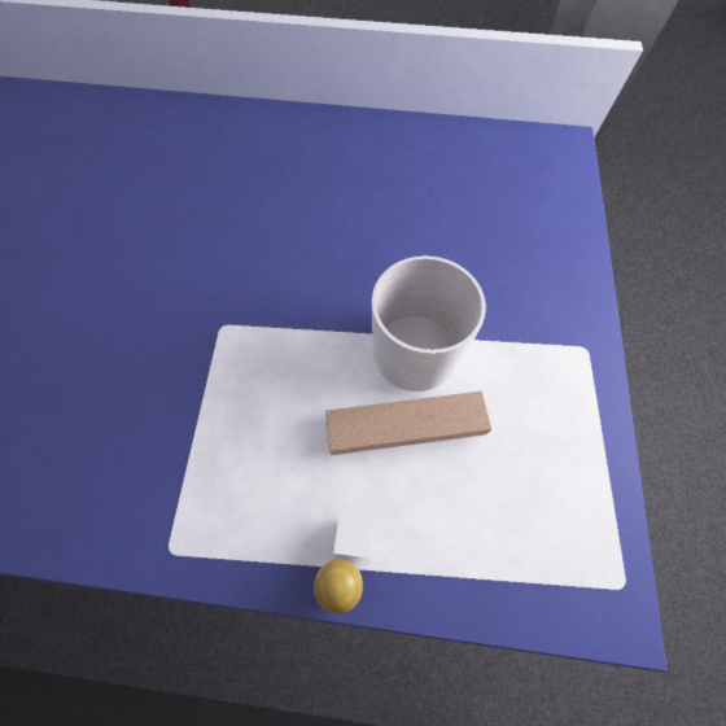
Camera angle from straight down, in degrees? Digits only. 24
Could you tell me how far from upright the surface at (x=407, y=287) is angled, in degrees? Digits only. 2
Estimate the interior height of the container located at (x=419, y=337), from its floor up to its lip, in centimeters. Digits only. 10.9
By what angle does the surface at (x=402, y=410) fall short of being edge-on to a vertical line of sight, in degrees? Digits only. 90
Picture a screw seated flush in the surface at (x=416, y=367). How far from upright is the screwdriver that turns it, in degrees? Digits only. 88
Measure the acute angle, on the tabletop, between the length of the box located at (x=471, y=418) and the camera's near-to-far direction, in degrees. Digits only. 82
